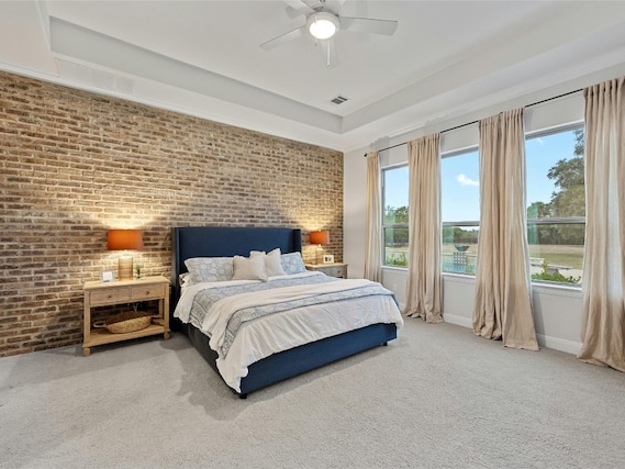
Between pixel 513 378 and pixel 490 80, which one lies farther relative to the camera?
pixel 490 80

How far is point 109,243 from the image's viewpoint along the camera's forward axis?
359cm

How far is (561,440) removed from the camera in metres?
1.89

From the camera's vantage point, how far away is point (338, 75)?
153 inches

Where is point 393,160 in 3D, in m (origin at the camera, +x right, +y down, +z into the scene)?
(1.45, -1.31, 5.29)

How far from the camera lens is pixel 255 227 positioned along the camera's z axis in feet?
16.4

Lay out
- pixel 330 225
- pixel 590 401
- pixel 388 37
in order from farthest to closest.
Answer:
pixel 330 225 > pixel 388 37 > pixel 590 401

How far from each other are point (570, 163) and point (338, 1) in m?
3.02

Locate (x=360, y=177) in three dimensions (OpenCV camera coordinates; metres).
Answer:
(0.97, -1.13, 5.91)

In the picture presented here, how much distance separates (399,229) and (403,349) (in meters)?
2.50

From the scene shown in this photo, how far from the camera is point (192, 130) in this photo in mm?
4439

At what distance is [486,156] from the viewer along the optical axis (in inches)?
152

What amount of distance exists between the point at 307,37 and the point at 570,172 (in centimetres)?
327

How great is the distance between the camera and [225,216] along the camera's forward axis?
4.81 metres

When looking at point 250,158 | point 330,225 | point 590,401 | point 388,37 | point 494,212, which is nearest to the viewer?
point 590,401

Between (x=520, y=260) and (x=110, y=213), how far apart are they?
16.7 ft

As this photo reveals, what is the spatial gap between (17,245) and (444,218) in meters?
5.42

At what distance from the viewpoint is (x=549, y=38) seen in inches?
111

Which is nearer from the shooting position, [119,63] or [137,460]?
[137,460]

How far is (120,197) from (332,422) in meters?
3.65

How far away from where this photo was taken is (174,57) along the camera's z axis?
3.55 metres

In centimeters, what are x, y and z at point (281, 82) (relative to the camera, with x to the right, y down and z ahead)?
(-41, -208, 411)

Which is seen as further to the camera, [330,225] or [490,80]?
[330,225]
